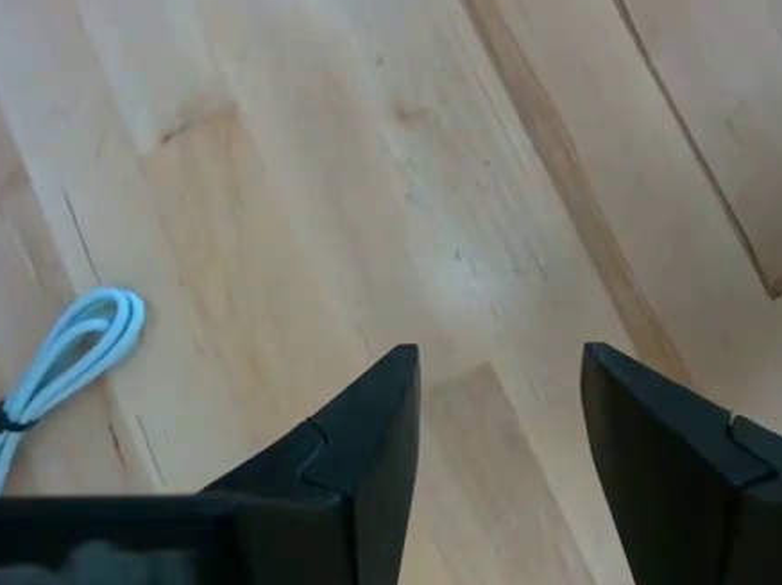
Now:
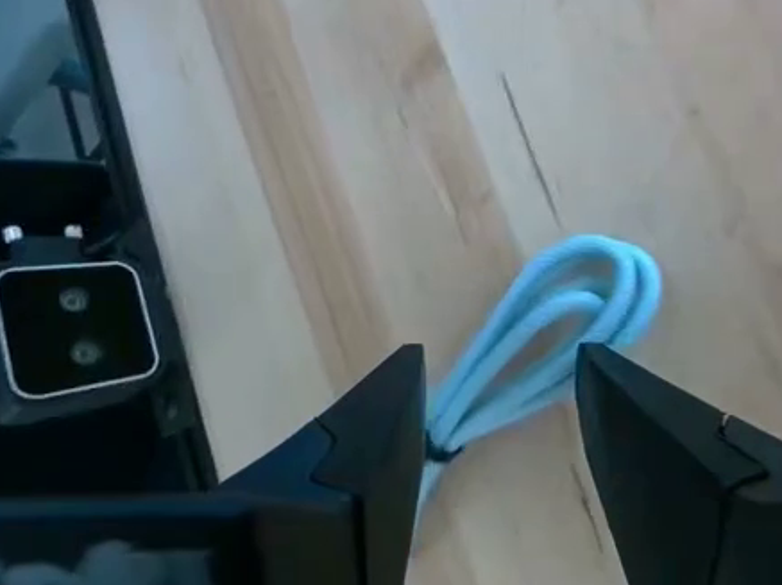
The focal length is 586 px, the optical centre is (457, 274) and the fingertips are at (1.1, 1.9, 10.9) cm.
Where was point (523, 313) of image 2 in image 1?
[65, 329]
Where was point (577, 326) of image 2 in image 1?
[93, 338]
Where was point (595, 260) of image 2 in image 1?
[108, 302]
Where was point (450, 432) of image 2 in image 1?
[21, 409]
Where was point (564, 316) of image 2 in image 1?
[85, 333]
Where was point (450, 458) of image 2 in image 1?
[23, 429]
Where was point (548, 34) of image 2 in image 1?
[92, 174]
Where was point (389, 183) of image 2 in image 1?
out of view
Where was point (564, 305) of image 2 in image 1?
[87, 326]
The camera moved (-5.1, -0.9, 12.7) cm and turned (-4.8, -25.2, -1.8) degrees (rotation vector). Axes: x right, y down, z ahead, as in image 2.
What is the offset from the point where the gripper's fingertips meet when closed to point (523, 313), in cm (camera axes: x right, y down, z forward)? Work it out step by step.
Match in image 1: (65, 329)
Lens distortion: small
Corrected for the turn = (65, 329) rotated by (4.8, 25.2, 1.8) degrees = (369, 268)
Parallax in x = 369 - 523 = -154 px
Pixels from centre = 369 - 457 = -88 px
Depth = (focal length * move right - pixels from centre * move ahead) / parallax = (586 * (-5.1) - (-88) * 12.7) / (-154) = (-2988.6 - (-1117.6)) / (-154) = -1871 / (-154) = 12.1 cm
Right of the camera = (x - centre x) * depth / focal length = (523 - 457) * 12.1 / 586 = 1.4 cm
Down from the camera = (y - centre y) * depth / focal length = (313 - 274) * 12.1 / 586 = 0.8 cm
From the fingertips = (right, down, depth) - fingertips = (1.4, 0.8, 12.1) - (1.1, 1.9, 10.9) = (0.3, -1.1, 1.2) cm
If I closed now, would that point be between the fingertips? maybe
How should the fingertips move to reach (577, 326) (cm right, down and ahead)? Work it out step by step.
Match in image 1: (93, 338)
Lens distortion: small
Corrected for the turn = (93, 338) rotated by (4.8, 25.2, 1.8) degrees = (389, 276)
Parallax in x = 389 - 577 = -188 px
Pixels from centre = 389 - 457 = -68 px
Depth = (focal length * move right - pixels from centre * move ahead) / parallax = (586 * (-5.1) - (-68) * 12.7) / (-188) = (-2988.6 - (-863.6)) / (-188) = -2125 / (-188) = 11.3 cm
Right of the camera = (x - centre x) * depth / focal length = (577 - 457) * 11.3 / 586 = 2.3 cm
Down from the camera = (y - centre y) * depth / focal length = (326 - 274) * 11.3 / 586 = 1.0 cm
From the fingertips = (right, down, depth) - fingertips = (2.3, 1.0, 11.3) - (1.1, 1.9, 10.9) = (1.2, -0.9, 0.4) cm
If I closed now, would that point be between the fingertips? maybe
